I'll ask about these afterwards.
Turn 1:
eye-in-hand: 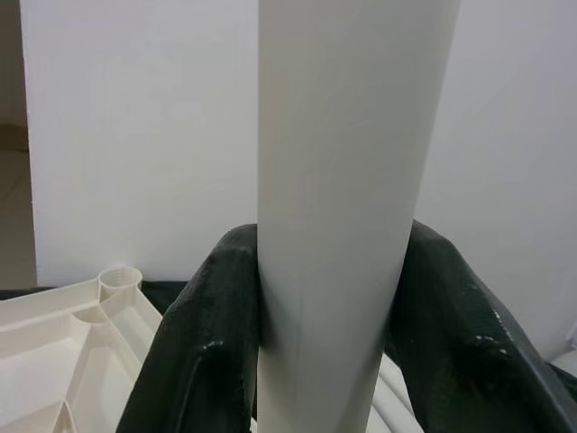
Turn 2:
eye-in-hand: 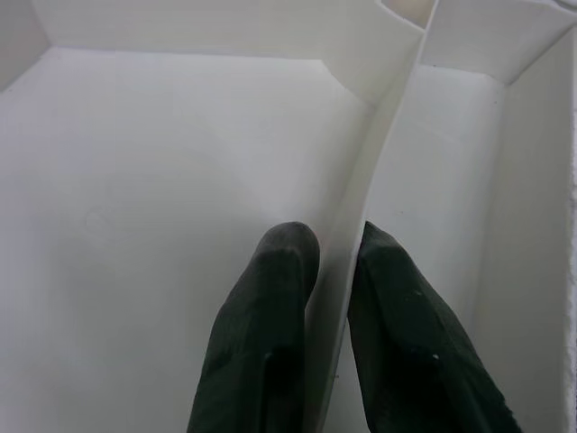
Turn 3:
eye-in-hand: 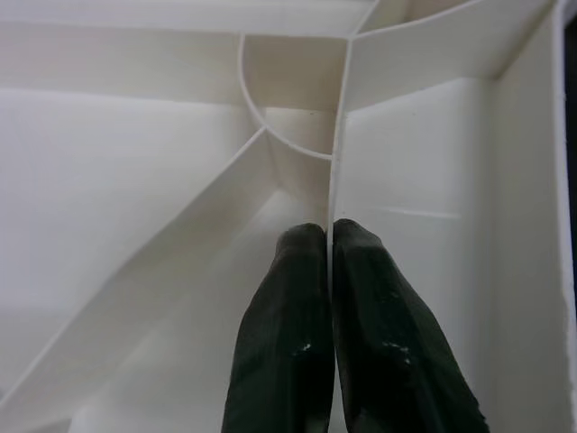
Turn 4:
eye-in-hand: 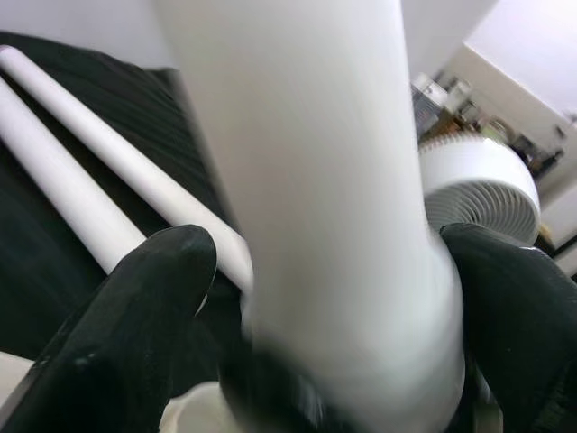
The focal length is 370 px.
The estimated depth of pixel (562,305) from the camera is 2.4 inches.
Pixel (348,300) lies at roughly 2.6 inches from the camera.
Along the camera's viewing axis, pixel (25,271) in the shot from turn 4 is 9.3 inches out.
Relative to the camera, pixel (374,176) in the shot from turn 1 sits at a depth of 2.4 inches.
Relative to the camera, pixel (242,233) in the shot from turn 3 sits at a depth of 5.1 inches.
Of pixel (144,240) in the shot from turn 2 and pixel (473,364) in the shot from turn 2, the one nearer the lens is pixel (473,364) in the shot from turn 2.
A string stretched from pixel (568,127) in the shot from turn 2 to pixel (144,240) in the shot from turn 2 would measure 5.5 inches.
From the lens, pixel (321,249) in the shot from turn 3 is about 3.1 inches away.
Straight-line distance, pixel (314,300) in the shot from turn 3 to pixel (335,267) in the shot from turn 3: 0.8 inches.
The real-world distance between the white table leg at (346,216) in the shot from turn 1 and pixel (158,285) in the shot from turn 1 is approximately 19.9 inches.
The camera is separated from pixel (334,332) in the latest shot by 2.6 inches.
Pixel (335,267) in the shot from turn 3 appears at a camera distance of 3.2 inches.
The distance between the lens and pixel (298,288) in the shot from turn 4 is 2.7 inches.
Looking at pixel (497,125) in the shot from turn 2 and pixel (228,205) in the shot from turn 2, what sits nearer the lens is pixel (228,205) in the shot from turn 2.
